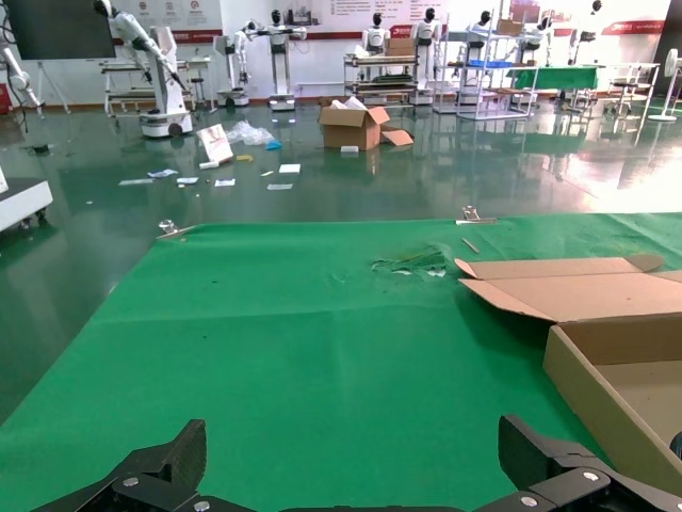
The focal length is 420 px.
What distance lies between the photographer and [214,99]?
5487 mm

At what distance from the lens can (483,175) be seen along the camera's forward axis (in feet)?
11.109

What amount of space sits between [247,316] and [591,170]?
12.237ft

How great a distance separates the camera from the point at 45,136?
4718 mm

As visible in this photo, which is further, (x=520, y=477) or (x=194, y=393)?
(x=194, y=393)

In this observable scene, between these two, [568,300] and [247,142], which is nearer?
[568,300]

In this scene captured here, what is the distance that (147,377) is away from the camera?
44.6 centimetres

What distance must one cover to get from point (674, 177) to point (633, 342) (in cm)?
373.1

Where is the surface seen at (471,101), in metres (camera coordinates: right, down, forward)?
(1.614, -1.838, 5.035)

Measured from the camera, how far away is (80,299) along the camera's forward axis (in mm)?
1915

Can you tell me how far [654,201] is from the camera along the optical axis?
282.2 cm

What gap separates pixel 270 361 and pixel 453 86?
550.8 centimetres

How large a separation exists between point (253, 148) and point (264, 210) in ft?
5.107

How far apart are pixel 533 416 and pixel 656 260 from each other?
0.423 metres

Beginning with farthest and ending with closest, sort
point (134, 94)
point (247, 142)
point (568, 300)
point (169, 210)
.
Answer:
1. point (134, 94)
2. point (247, 142)
3. point (169, 210)
4. point (568, 300)

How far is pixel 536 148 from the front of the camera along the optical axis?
397.7cm

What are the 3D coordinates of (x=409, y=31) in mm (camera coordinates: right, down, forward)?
(882, -2737, 5114)

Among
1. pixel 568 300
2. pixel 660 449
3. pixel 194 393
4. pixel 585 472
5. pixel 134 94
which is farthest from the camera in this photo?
pixel 134 94

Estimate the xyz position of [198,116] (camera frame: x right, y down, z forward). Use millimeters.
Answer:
(-1738, -1709, 5193)

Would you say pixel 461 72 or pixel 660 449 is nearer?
pixel 660 449

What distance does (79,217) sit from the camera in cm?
276.3

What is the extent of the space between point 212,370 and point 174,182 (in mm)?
3252

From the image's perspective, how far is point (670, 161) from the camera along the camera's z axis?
3.609m
